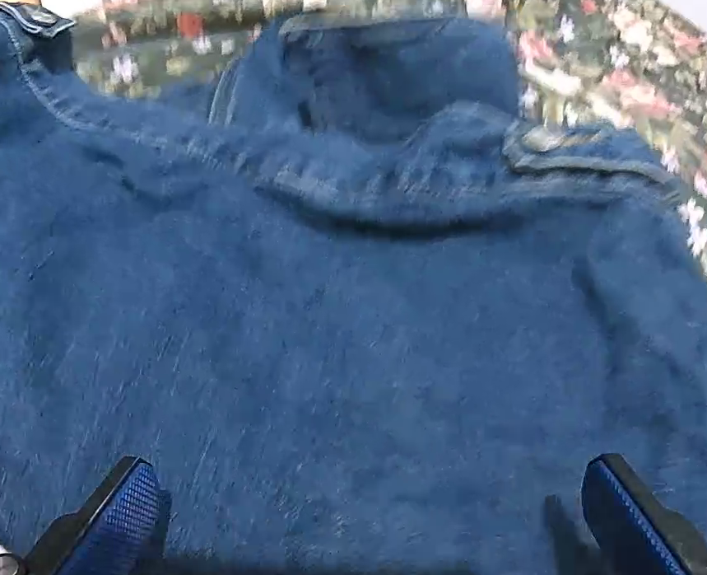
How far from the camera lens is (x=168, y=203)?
185mm

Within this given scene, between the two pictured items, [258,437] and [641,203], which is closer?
[258,437]

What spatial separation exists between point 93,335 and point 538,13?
19.17 inches

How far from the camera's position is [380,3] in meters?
0.395

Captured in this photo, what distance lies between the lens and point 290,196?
0.187m

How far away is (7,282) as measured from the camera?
0.154m

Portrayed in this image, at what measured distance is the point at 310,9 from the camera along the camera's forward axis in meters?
0.349

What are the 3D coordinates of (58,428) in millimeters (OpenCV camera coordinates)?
(-89, 42, 130)

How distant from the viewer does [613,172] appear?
179mm

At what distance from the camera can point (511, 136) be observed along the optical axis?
19.2 centimetres

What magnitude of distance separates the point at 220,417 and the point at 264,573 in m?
0.046

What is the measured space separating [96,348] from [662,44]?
1.877ft

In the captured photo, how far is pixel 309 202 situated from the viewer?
0.185 m

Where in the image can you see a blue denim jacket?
(299, 332)

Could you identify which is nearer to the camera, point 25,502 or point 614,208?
point 25,502

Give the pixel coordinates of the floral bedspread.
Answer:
(653, 27)

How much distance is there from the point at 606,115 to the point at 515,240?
14.7 cm

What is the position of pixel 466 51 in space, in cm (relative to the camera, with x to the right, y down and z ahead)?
(5.1, -10.9, 21.1)
